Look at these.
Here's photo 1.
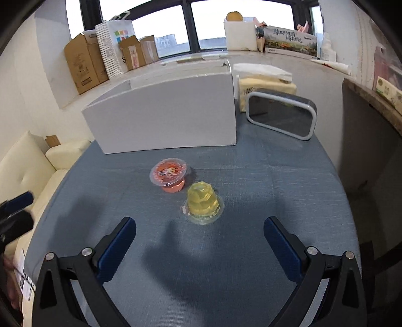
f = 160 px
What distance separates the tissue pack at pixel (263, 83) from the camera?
Roughly 0.262 m from the viewpoint.
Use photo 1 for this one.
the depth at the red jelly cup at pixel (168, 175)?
Around 0.184 m.
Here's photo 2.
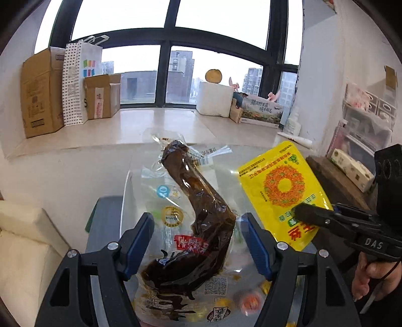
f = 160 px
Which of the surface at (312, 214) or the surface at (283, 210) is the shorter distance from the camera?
The surface at (312, 214) is closest.
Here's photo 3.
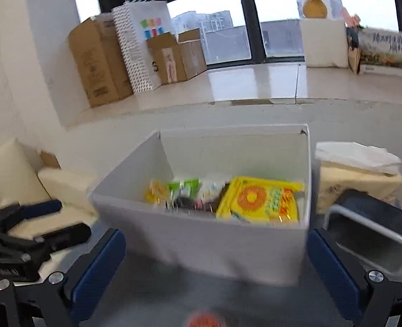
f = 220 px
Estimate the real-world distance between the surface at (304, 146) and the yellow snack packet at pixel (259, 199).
0.113 m or so.
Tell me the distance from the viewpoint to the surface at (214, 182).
It's roughly 0.435 m from the lens.
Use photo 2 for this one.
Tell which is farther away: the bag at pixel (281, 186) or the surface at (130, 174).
The surface at (130, 174) is more distant.
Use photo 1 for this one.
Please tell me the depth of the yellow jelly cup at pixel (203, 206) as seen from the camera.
About 0.158 m from the camera.
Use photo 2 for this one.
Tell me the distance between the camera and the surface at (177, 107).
It's 0.883 m away.
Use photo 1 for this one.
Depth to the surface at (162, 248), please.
Depth: 0.151 m.
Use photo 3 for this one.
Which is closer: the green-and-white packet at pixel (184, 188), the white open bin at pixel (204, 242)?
The white open bin is closest.
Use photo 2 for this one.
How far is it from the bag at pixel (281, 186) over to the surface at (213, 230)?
approx 0.103 m
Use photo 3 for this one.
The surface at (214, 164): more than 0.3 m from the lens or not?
yes
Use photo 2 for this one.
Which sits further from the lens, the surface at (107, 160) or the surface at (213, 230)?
The surface at (107, 160), I'd say.
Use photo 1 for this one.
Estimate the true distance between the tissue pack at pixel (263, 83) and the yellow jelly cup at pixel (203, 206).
Around 0.280 m.
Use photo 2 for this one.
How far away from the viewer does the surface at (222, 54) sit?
It's about 0.757 m away.
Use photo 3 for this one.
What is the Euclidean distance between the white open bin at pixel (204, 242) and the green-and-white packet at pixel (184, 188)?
Estimated: 0.203 m.
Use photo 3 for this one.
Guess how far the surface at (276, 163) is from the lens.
Somewhere near 0.362 m.
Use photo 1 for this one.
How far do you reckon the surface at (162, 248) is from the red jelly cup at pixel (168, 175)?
Close to 0.086 m.
